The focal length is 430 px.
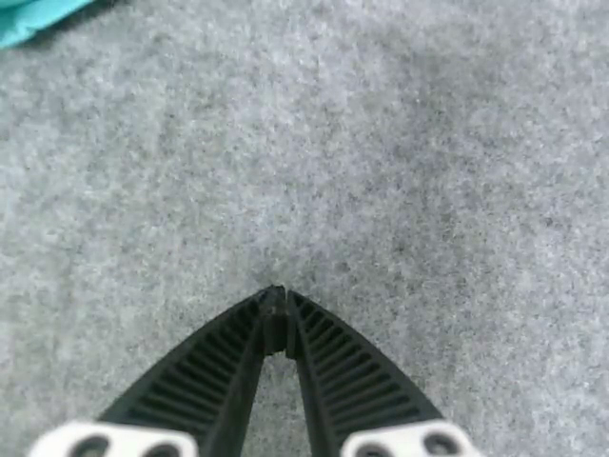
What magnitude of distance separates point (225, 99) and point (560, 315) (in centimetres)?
13.7

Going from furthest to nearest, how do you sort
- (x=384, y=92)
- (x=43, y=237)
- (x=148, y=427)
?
(x=384, y=92)
(x=43, y=237)
(x=148, y=427)

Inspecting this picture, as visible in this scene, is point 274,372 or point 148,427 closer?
point 148,427

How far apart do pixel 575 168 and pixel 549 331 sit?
0.060 meters

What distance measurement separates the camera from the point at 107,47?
0.422ft

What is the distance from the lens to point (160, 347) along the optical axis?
0.129 meters

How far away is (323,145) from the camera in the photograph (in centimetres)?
14.0

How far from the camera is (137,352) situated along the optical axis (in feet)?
0.418

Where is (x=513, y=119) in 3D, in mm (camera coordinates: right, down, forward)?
(71, -39, 153)

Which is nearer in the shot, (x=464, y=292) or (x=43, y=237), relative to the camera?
(x=43, y=237)

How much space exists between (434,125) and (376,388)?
9.6 cm

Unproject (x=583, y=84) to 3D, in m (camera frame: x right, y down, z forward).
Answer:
(0.100, -0.054, 0.159)

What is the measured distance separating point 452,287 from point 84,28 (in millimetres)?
141

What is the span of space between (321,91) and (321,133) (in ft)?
0.045

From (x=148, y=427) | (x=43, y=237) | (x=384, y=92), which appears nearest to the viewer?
(x=148, y=427)

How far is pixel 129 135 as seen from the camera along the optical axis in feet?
0.423

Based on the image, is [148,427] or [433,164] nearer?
[148,427]

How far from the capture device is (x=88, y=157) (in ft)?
0.416

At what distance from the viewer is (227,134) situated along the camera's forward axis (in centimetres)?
13.5

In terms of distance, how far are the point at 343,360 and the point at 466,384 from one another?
0.070 meters

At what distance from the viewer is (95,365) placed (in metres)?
0.125

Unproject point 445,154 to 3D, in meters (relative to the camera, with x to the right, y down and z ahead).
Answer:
(0.045, -0.026, 0.148)

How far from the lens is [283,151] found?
0.138 metres
